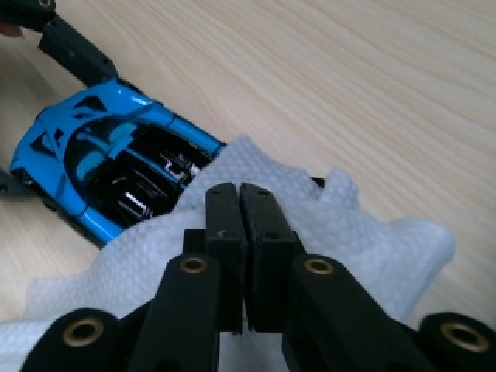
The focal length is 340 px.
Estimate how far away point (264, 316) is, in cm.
7.4
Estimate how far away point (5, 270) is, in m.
0.14
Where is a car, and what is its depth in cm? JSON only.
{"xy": [110, 158], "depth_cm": 14.4}
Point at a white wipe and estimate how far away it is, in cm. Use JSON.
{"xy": [392, 253], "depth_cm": 9.9}
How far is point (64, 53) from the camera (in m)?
0.17
